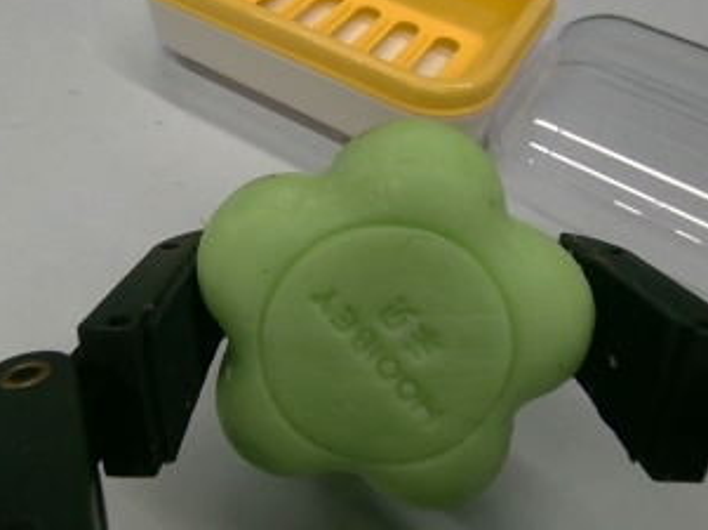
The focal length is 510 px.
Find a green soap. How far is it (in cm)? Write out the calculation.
Pixel: (401, 307)
Edge pixels: (261, 180), (499, 469)
Size in pixels = sqrt((499 - 261)**2 + (469 - 180)**2) = 374 px
True size ~ 5.3 cm
Depth = focal length * true size / size in pixels = 510 * 5.3 / 374 = 7.2 cm
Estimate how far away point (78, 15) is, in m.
0.209
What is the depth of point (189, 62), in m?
0.195
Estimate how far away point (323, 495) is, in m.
0.118
